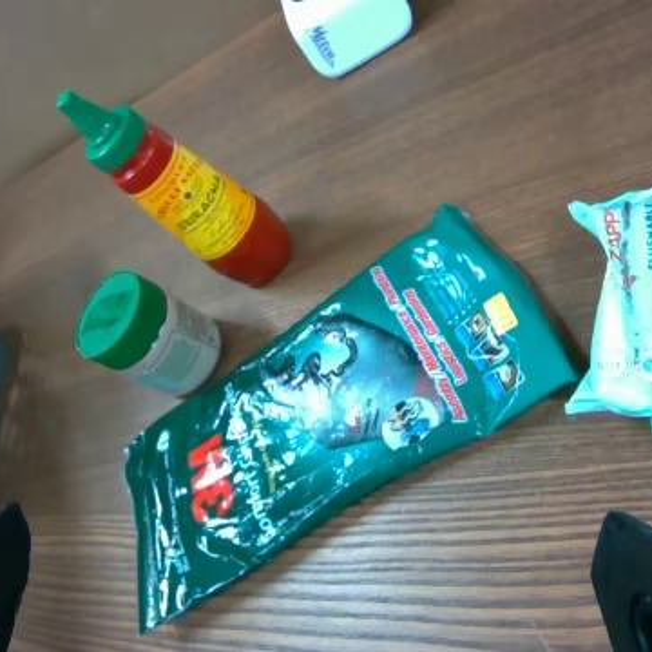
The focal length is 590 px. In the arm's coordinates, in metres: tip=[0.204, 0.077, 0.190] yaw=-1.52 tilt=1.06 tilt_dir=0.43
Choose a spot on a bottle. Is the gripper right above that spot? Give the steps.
Bottle: at (227, 225)
Spot straight below the gripper: (580, 611)
Error right in the picture ≈ -0.162 m
Error up in the picture ≈ 0.232 m
Picture right, in the arm's axes = (cos(yaw), sin(yaw)) = (cos(-1.52), sin(-1.52)) = (0.051, -0.999)
Picture up, in the arm's axes = (-sin(yaw), cos(yaw)) = (0.999, 0.051)
Move = error right × picture right + error up × picture up = -0.162 × (0.051, -0.999) + 0.232 × (0.999, 0.051) = (0.224, 0.174) m
Goal = tip + move = (0.204, 0.077) + (0.224, 0.174) = (0.428, 0.251) m
Distance to move = √(0.224² + 0.174²) = 0.284 m
Lined up (within 0.02 m)? 0.284 ≥ 0.02, so no
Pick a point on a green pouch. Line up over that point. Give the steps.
Green pouch: at (422, 355)
Spot straight below the gripper: (580, 611)
Error right in the picture ≈ -0.054 m
Error up in the picture ≈ 0.127 m
Picture right, in the arm's axes = (cos(yaw), sin(yaw)) = (cos(-1.52), sin(-1.52)) = (0.051, -0.999)
Picture up, in the arm's axes = (-sin(yaw), cos(yaw)) = (0.999, 0.051)
Move = error right × picture right + error up × picture up = -0.054 × (0.051, -0.999) + 0.127 × (0.999, 0.051) = (0.124, 0.060) m
Goal = tip + move = (0.204, 0.077) + (0.124, 0.060) = (0.328, 0.137) m
Distance to move = √(0.124² + 0.060²) = 0.138 m
Lined up before moving (within 0.02 m)? 0.138 ≥ 0.02, so no
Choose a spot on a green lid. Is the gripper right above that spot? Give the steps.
Green lid: at (125, 310)
Spot straight below the gripper: (580, 611)
Error right in the picture ≈ -0.228 m
Error up in the picture ≈ 0.178 m
Picture right, in the arm's axes = (cos(yaw), sin(yaw)) = (cos(-1.52), sin(-1.52)) = (0.051, -0.999)
Picture up, in the arm's axes = (-sin(yaw), cos(yaw)) = (0.999, 0.051)
Move = error right × picture right + error up × picture up = -0.228 × (0.051, -0.999) + 0.178 × (0.999, 0.051) = (0.166, 0.237) m
Goal = tip + move = (0.204, 0.077) + (0.166, 0.237) = (0.370, 0.314) m
Distance to move = √(0.166² + 0.237²) = 0.289 m
Lined up (within 0.02 m)? 0.289 ≥ 0.02, so no
